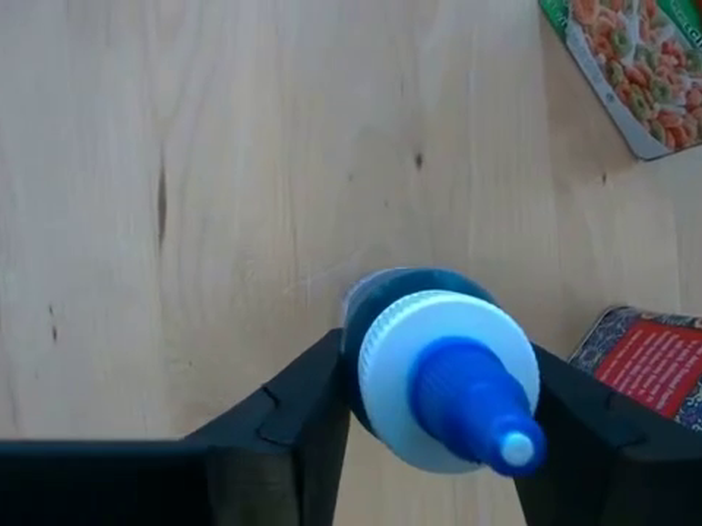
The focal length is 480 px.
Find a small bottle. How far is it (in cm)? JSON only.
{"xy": [408, 314], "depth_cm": 7.0}
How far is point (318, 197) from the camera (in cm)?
16.3
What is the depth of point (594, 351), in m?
0.161
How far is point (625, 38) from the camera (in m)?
0.146
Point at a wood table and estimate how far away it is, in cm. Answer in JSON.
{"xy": [123, 176], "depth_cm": 15.5}
